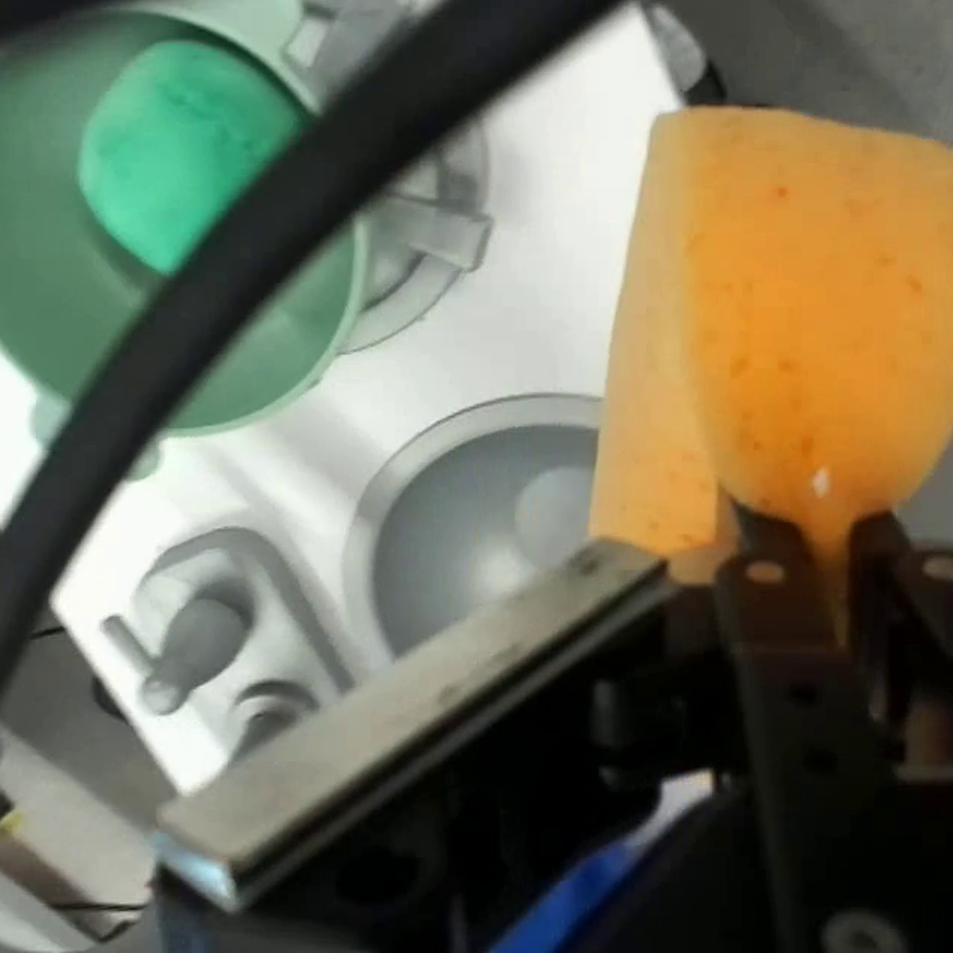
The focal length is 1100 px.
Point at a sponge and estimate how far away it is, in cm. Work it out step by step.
Location: (195, 120)
Opposite edges: (100, 224), (249, 57)
Span in the image = √((249 - 100)² + (224 - 57)²) = 224 px
Actual span ≈ 5.7 cm
Depth = focal length · actual span / span in the image = 1100 · 5.7 / 224 = 28.0 cm
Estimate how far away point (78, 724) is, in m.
1.61
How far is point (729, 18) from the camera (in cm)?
119.2
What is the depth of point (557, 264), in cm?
36.9
